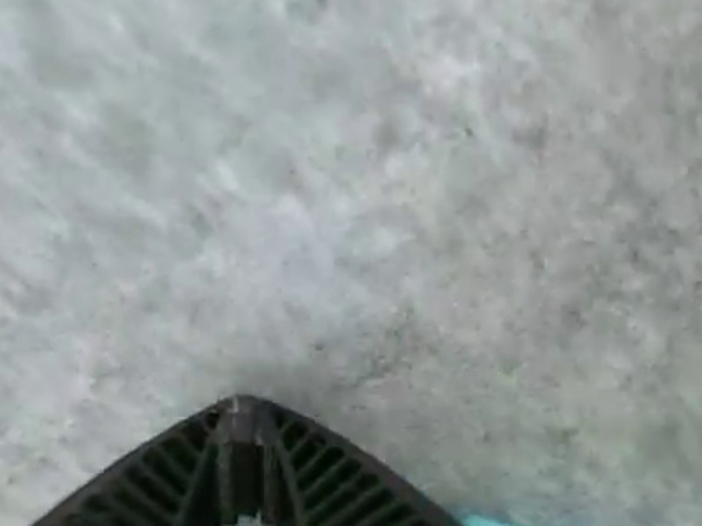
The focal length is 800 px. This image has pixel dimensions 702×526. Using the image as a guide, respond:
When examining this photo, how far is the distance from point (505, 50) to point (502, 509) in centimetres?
6.9

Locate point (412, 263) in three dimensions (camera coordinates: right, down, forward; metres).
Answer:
(0.009, 0.000, 0.114)

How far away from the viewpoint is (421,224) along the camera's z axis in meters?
0.113

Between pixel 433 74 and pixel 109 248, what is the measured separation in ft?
0.162

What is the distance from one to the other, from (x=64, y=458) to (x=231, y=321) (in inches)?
1.24

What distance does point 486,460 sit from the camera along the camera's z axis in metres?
0.124

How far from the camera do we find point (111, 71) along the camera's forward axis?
0.332ft

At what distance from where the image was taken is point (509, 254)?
0.117 m

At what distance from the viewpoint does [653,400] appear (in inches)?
4.99

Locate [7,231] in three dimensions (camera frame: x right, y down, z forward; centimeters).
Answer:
(-4.6, -0.4, 10.4)

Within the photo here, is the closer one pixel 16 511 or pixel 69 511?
pixel 69 511

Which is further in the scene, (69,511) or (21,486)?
(21,486)

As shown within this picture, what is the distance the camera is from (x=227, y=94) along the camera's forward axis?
0.104 meters

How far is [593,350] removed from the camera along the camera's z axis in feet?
0.403

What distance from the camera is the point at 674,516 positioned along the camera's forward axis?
0.435 ft

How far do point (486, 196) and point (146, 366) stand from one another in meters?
0.053

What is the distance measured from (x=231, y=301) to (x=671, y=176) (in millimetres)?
64

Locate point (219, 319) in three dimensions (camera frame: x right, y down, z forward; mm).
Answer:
(-19, 8, 111)

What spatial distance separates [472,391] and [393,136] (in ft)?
0.131

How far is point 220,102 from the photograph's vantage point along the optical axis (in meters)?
0.104
